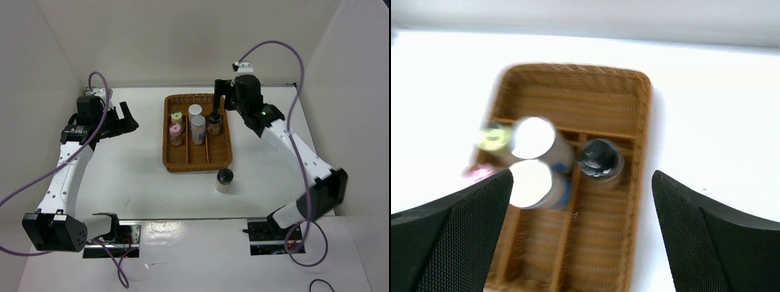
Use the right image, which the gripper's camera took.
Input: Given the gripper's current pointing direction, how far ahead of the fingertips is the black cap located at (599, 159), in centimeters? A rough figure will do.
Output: 11 centimeters
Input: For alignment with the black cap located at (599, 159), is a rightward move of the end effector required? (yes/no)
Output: yes
